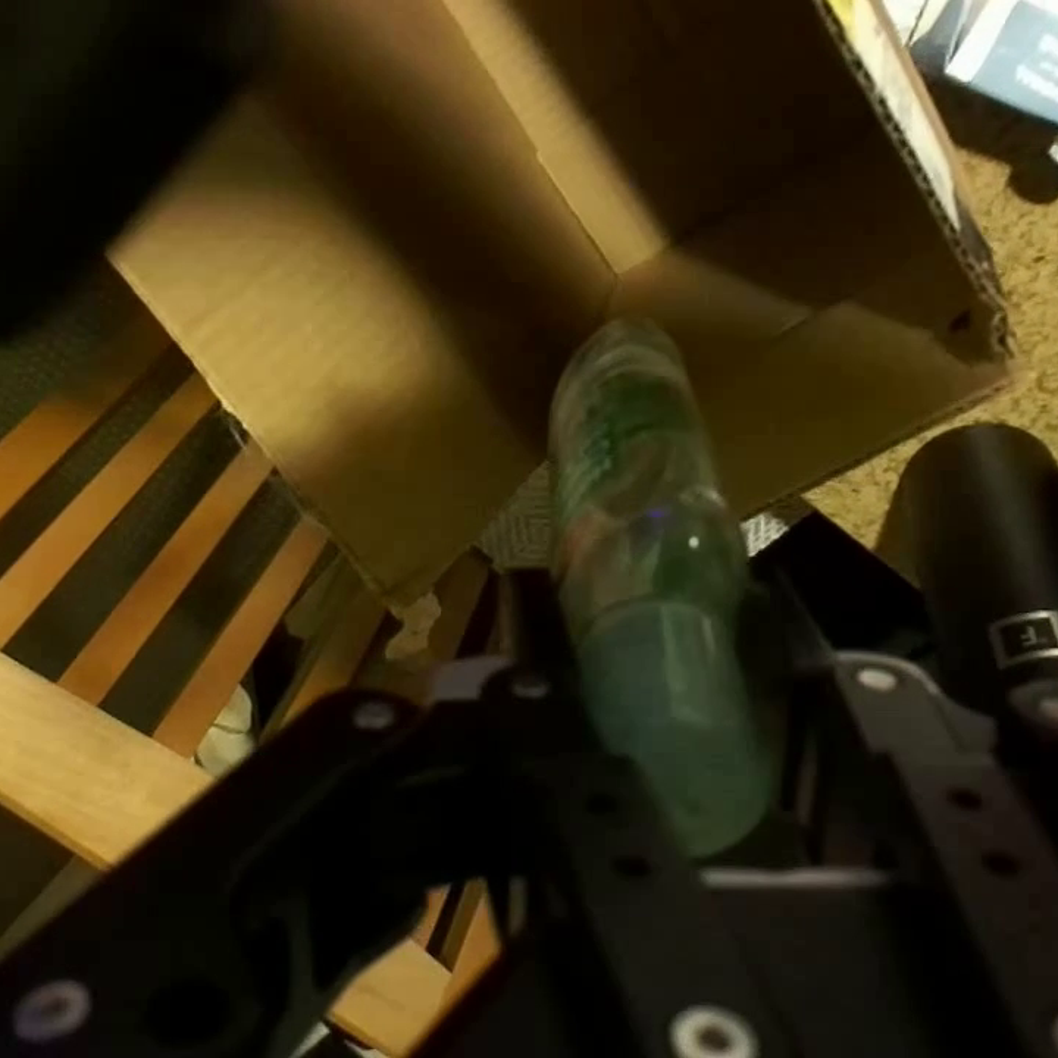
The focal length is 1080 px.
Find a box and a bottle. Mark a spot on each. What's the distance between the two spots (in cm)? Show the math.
Box: at (340, 306), depth ≈ 35.6 cm
Bottle: at (653, 560), depth ≈ 16.0 cm
Gap across the image ≈ 10.3 cm
Depth gap = 35.6 − 16.0 = 19.6 cm
Distance = √(gap across the image² + depth gap²) = √(10.3² + 19.6²) = 22.1 cm
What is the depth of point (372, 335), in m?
0.364
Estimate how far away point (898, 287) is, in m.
0.309
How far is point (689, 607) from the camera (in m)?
0.152
